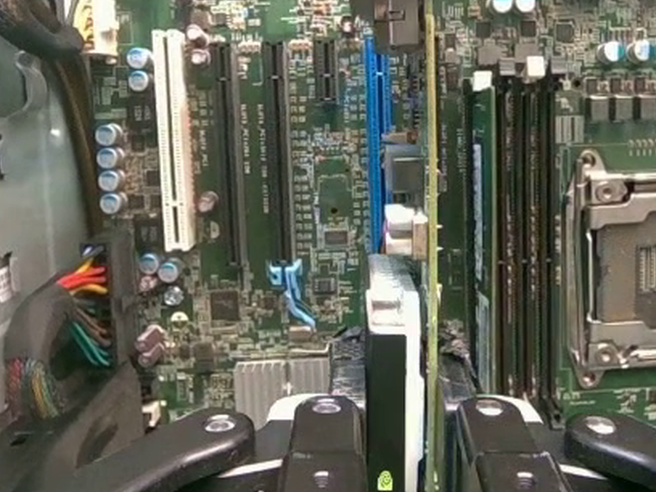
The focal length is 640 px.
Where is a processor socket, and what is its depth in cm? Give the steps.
Location: (650, 272)
Edge pixels: (651, 172), (651, 365)
Size in pixels = 365 - 172 = 193 px
Real size ≈ 8.3 cm
Depth = focal length * real size / size in pixels = 640 * 8.3 / 193 = 27.5 cm
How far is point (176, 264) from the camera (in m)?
0.257
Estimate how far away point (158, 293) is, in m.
0.262
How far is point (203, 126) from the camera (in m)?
0.257
